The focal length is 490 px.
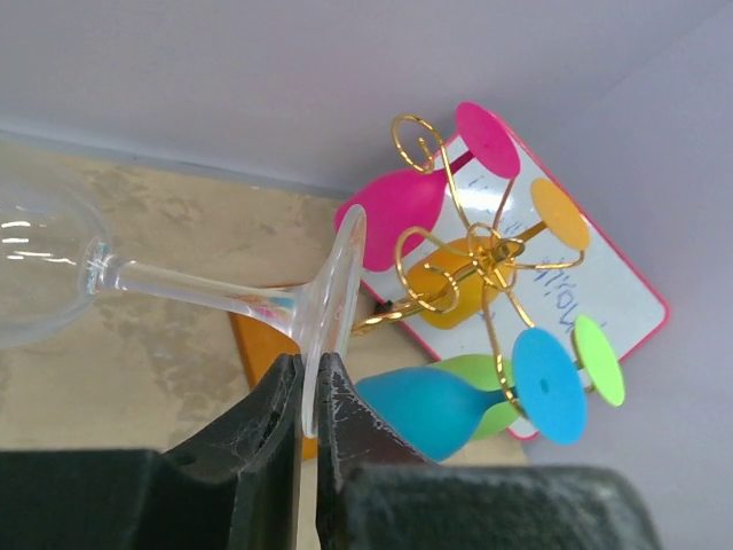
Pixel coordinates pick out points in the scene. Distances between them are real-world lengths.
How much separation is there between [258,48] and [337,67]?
0.326ft

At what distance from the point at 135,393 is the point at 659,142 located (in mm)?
777

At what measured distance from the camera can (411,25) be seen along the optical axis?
0.56m

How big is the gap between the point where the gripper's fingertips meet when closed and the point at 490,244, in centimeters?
27.2

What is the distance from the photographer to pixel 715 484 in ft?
2.23

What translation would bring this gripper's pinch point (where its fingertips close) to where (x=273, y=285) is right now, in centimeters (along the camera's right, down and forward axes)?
(-10.7, -1.2, 49.5)

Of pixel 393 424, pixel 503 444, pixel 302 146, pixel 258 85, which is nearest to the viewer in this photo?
pixel 393 424

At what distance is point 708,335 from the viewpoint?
0.69 m

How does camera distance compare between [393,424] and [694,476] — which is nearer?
[393,424]

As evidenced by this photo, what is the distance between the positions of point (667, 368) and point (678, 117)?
1.181 ft

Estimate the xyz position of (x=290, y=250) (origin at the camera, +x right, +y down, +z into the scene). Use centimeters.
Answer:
(-10.8, -3.5, 69.0)

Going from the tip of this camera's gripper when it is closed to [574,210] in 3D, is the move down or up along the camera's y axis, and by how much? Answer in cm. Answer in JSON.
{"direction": "up", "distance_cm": 8.5}

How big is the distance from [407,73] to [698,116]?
0.42 metres

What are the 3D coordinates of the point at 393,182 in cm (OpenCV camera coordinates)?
(2.4, -8.5, 45.7)

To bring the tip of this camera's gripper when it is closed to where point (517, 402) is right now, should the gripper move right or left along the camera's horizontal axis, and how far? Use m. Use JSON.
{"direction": "right", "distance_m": 0.107}

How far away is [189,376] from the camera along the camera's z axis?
52.0cm

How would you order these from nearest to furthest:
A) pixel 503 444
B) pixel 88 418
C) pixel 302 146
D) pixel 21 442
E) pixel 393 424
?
1. pixel 393 424
2. pixel 21 442
3. pixel 88 418
4. pixel 302 146
5. pixel 503 444

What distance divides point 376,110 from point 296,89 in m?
0.13

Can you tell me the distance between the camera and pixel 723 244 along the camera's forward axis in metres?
0.68

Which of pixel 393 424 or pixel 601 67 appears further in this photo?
pixel 601 67

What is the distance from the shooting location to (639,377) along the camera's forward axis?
752 mm

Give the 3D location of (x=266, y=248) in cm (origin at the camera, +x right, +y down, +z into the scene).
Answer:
(-13.7, -3.6, 66.3)

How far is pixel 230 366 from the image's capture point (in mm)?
555

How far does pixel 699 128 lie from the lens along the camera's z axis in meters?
0.71

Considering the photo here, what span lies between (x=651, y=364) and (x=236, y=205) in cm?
64.2

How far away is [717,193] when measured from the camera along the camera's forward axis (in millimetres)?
689

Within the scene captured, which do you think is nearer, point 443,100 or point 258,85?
point 258,85
